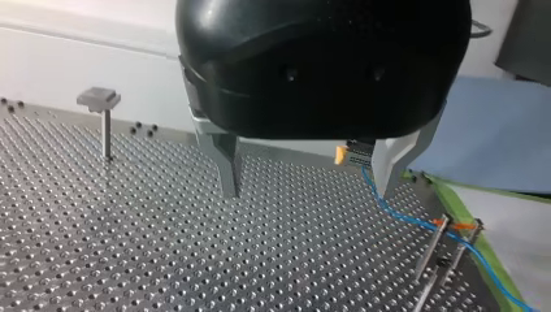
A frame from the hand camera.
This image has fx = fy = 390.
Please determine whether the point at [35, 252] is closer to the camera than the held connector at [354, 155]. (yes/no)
yes
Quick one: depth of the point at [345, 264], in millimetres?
That's 491 millimetres.
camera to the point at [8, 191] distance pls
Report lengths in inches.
It's roughly 19.4 inches from the lens.
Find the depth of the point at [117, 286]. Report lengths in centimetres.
Estimated at 39.3 centimetres.
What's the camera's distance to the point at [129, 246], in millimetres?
It's 446 millimetres away.
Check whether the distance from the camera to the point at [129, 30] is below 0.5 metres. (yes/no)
no
